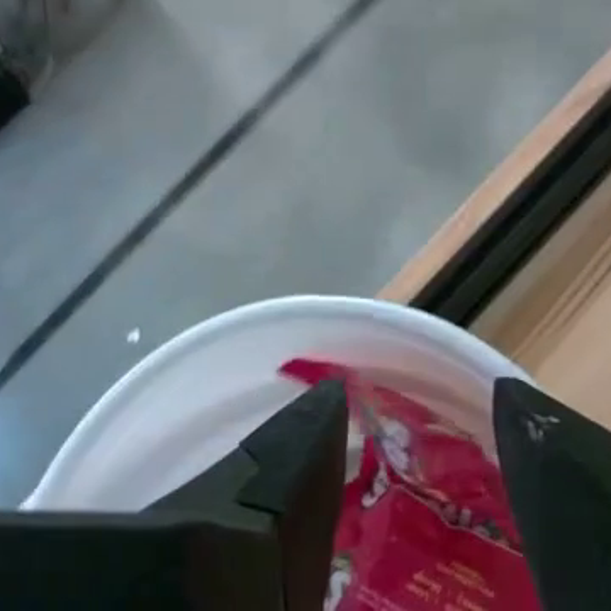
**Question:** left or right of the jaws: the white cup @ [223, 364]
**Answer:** left

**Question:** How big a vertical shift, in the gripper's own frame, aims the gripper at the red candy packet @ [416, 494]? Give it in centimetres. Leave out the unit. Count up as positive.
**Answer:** -4

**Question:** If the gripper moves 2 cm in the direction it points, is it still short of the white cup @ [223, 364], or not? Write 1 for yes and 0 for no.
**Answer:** 1

